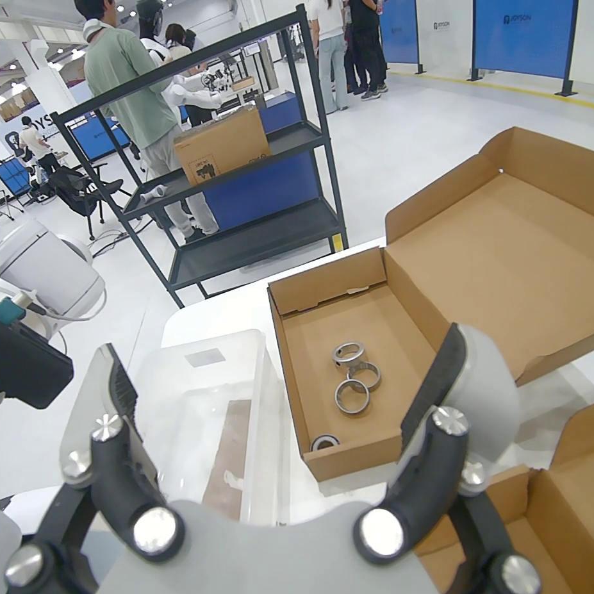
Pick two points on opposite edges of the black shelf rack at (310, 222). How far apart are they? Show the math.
Physical size ≈ 74.9 cm
Edge pixels: (176, 60), (264, 259)
Size in pixels = √((264 − 176)² + (259 − 60)²) = 218 px
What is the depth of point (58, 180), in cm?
339.2
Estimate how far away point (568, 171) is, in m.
0.360
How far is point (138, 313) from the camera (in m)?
2.170
